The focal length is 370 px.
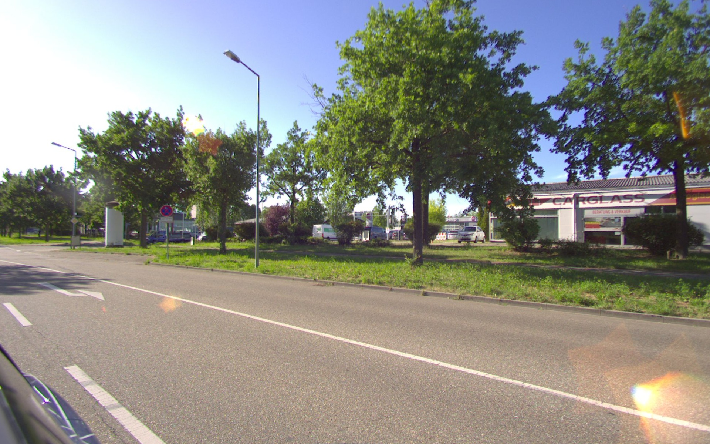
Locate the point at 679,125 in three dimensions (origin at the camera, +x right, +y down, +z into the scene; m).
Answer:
(10.88, -3.06, 12.19)

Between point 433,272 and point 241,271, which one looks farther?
point 241,271

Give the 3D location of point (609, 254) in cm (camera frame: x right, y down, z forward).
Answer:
(1203, 150, 1705)

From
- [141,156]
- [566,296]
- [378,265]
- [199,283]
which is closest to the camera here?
[566,296]

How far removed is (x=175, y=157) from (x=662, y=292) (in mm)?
28850

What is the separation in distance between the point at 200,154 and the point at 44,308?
13.7 meters

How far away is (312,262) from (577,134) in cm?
1275

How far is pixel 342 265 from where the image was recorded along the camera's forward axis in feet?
50.6

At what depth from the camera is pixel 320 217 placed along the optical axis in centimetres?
6037

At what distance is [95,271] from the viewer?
16268mm

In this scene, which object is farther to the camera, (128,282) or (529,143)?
(128,282)

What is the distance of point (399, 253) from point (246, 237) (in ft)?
63.9

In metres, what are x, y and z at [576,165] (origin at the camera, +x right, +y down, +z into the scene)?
(10.90, -2.57, 17.73)

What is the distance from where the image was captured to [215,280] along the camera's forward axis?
1315cm

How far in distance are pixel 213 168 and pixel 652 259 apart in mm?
20474

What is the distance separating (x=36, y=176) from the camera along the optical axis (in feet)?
169

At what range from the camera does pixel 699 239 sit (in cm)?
1544

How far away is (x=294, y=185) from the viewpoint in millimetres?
30228

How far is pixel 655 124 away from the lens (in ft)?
46.8

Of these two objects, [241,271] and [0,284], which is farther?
[241,271]

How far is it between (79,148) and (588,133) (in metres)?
32.2

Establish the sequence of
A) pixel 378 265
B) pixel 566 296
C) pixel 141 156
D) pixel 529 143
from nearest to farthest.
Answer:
pixel 566 296, pixel 529 143, pixel 378 265, pixel 141 156

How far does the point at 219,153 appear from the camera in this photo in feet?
68.7
